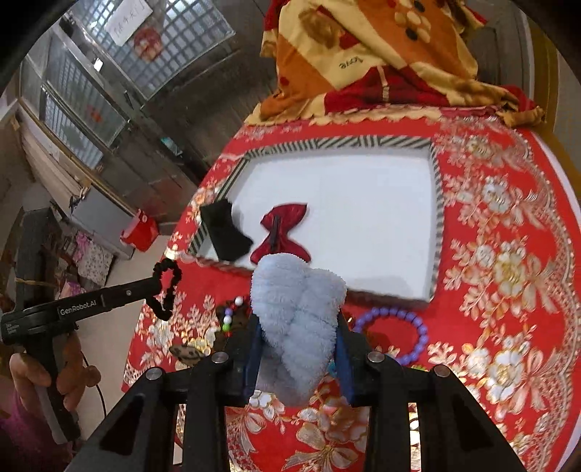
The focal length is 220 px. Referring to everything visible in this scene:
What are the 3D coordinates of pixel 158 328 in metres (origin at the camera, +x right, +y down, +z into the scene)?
(-0.234, 0.124, 0.327)

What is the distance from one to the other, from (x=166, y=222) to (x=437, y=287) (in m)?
2.480

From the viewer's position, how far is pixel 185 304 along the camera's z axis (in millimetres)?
323

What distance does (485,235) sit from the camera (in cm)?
18.6

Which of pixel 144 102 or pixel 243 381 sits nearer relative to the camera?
pixel 243 381

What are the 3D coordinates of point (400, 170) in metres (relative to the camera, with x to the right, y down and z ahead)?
(0.151, -0.123, 0.271)

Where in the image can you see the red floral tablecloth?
(508, 254)

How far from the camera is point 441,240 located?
0.173 m

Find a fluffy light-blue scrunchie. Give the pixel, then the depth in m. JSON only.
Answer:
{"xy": [298, 320], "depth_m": 0.096}

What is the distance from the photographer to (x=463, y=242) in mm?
197

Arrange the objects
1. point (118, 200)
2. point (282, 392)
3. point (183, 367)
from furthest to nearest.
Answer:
point (118, 200), point (183, 367), point (282, 392)

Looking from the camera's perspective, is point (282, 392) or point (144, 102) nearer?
point (282, 392)

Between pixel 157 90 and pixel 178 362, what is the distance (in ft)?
3.738

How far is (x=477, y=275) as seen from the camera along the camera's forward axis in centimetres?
17.5

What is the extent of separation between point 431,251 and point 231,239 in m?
0.254

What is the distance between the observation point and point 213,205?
1.062 ft

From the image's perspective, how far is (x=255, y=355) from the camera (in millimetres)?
84

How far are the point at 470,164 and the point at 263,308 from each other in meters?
0.345

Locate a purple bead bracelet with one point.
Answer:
[399, 334]

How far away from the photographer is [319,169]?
33.5cm
